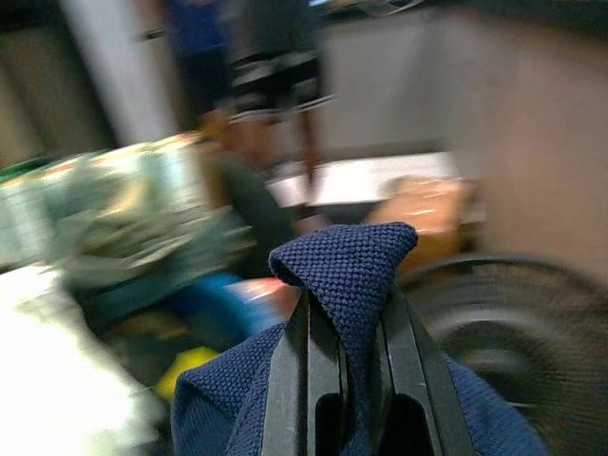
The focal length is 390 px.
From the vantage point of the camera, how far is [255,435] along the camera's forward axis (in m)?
0.065

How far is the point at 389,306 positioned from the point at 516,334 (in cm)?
37.9

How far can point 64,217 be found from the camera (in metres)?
0.280

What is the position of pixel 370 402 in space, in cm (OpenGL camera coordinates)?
(1.2, -3.4, -7.3)

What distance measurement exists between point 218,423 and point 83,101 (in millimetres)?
952

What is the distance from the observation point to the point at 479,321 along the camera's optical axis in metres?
0.402

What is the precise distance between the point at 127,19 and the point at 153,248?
86.2cm

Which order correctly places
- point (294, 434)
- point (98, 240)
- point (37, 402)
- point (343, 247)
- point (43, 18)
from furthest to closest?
1. point (43, 18)
2. point (98, 240)
3. point (37, 402)
4. point (343, 247)
5. point (294, 434)

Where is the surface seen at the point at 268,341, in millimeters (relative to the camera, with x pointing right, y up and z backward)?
(-10, -31, -101)

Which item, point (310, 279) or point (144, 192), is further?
point (144, 192)

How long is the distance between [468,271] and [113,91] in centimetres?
87.4

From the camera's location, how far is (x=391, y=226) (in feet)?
0.302

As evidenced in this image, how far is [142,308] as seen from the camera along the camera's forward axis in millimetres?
319

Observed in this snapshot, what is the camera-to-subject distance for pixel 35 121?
85.0 cm

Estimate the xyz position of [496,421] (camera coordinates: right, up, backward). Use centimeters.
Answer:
(3.8, -4.0, -7.6)

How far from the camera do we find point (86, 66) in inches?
33.33

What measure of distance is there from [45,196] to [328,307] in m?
0.306

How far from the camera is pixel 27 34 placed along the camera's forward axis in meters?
0.812

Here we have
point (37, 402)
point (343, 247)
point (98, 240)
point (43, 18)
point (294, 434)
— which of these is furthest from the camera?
point (43, 18)

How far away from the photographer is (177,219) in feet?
1.035

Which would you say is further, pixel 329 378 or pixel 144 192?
pixel 144 192

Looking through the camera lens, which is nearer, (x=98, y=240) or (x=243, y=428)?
(x=243, y=428)
